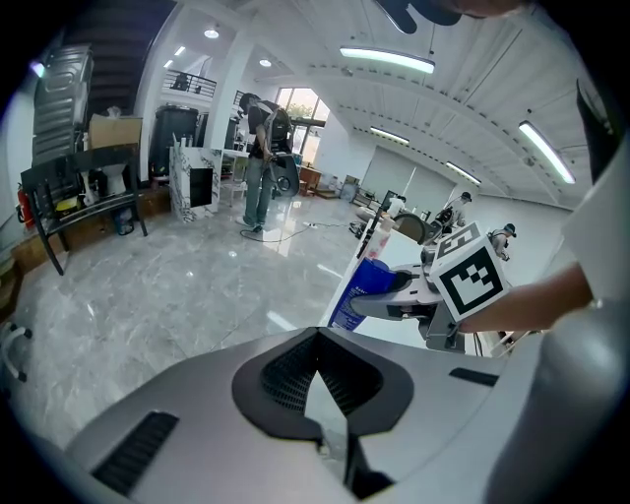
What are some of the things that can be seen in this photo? People, gripper, marker cube, blue container, bench, ceiling lights
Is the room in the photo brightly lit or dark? Bright
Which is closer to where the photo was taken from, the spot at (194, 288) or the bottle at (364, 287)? The bottle at (364, 287).
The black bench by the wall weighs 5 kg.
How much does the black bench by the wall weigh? 5 kg
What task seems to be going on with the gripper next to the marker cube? It seems to be grasping or handling a blue container.
